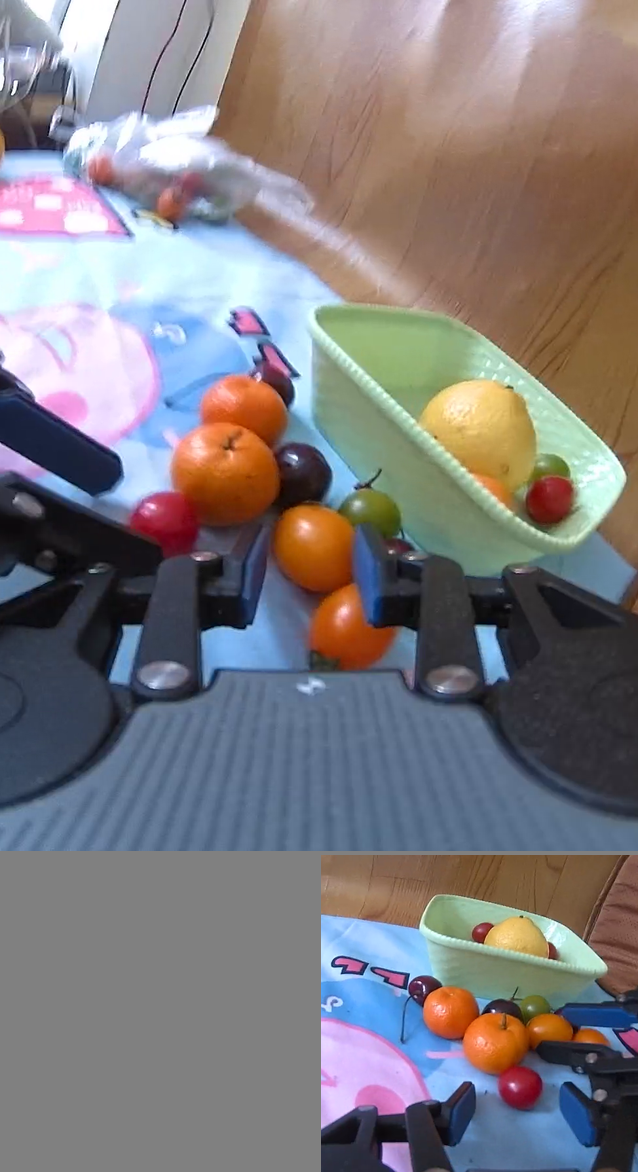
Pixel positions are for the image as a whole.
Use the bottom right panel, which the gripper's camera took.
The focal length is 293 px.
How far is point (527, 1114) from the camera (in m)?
0.167
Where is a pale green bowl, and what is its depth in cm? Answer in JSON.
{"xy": [476, 963], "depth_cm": 21.9}
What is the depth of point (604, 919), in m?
0.421
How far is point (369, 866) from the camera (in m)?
0.318
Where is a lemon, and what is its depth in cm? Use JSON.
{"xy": [517, 942], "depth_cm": 26.2}
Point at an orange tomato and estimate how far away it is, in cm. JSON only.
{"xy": [549, 1030], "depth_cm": 19.5}
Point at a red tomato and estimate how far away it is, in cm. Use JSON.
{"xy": [520, 1087], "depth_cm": 16.0}
